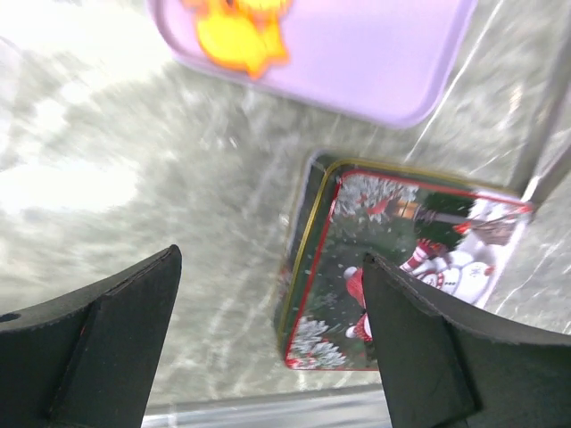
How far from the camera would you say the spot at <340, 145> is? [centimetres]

28.5 centimetres.

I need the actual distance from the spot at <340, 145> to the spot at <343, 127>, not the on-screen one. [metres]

0.014 metres.

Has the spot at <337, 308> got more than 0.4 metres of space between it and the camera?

No.

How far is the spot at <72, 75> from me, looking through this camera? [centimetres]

22.4 centimetres.

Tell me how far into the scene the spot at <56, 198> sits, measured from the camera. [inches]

9.7 inches.

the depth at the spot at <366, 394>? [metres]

0.396 metres.

